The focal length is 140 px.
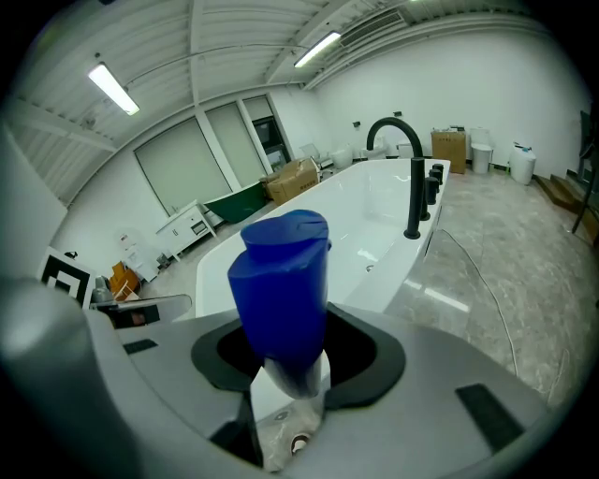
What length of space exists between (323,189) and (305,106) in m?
4.127

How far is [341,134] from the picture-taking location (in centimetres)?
353.3

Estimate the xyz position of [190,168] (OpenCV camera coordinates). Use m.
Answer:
(-2.454, -1.563, 2.547)

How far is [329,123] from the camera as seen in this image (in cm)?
356.9

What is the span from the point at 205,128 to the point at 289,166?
2.215 meters

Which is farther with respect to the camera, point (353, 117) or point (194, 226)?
point (353, 117)

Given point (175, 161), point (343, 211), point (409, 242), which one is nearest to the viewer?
point (409, 242)

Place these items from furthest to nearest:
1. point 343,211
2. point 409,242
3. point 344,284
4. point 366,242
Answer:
point 343,211 → point 366,242 → point 344,284 → point 409,242

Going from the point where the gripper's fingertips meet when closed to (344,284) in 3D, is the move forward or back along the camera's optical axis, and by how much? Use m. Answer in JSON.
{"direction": "forward", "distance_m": 0.660}

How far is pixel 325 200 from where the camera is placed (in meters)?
0.972

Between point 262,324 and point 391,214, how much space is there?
1233 millimetres

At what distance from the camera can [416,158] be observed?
0.680ft

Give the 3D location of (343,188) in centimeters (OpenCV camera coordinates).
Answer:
(34.8, -38.5, 104.0)

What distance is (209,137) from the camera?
2461 millimetres

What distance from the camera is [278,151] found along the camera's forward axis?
3.555 meters

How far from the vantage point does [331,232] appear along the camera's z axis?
1.027m

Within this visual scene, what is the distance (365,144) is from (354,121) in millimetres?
705

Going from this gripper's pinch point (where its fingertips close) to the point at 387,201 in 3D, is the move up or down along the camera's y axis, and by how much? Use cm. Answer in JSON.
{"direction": "up", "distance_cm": 34.7}

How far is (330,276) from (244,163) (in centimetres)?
346.3

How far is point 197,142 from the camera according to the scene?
2.447m

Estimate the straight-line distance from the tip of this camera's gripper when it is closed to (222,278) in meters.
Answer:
0.703

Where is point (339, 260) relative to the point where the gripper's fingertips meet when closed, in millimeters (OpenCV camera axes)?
(278, 100, 824)

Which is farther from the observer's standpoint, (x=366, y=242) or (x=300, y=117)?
(x=300, y=117)

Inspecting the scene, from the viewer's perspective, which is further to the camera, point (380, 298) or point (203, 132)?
point (203, 132)

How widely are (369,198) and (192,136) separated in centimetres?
378.7

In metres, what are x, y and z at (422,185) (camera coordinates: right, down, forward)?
(0.252, -0.107, 0.226)

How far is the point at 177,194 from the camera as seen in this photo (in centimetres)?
254.0
